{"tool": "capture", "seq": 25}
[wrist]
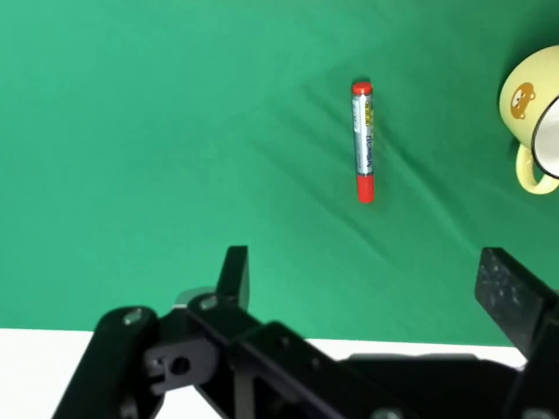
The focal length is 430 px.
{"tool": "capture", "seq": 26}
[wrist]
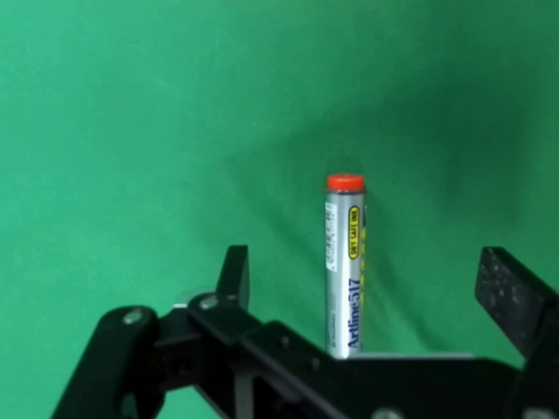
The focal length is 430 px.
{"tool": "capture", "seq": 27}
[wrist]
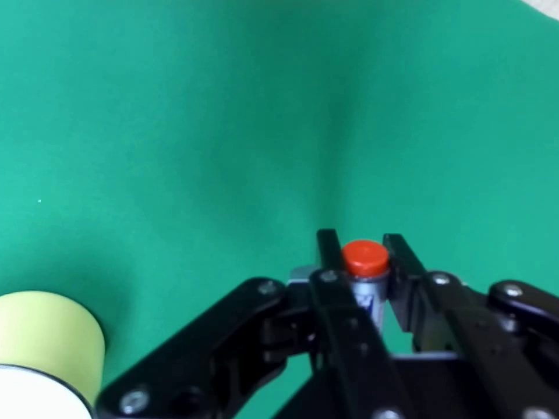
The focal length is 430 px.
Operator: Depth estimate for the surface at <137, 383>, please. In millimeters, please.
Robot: Roughly 86 millimeters.
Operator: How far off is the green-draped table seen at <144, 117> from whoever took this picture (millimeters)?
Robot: Somewhere near 258 millimeters.
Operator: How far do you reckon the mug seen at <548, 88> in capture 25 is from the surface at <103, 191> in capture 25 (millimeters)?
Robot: Straight line: 437 millimeters.
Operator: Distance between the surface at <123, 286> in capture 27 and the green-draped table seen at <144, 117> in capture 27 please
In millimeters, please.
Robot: Best guess: 114 millimeters.
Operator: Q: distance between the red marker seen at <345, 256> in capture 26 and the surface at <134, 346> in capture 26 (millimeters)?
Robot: 120 millimeters or so.
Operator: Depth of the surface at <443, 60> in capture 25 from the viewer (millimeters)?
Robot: About 386 millimeters.
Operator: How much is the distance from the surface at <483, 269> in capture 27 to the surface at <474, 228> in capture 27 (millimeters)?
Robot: Somewhere around 43 millimeters.
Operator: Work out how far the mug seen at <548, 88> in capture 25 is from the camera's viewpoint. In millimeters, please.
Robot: Roughly 338 millimeters.
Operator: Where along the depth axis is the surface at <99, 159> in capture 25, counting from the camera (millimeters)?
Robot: It's 450 millimeters away.
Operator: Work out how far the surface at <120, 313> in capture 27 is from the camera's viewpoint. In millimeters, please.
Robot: 292 millimeters.
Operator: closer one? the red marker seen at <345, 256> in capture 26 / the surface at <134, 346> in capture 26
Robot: That would be the surface at <134, 346> in capture 26.
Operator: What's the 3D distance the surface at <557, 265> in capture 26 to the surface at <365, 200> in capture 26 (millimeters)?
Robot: Close to 107 millimeters.
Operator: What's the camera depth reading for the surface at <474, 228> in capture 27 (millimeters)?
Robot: That's 350 millimeters.
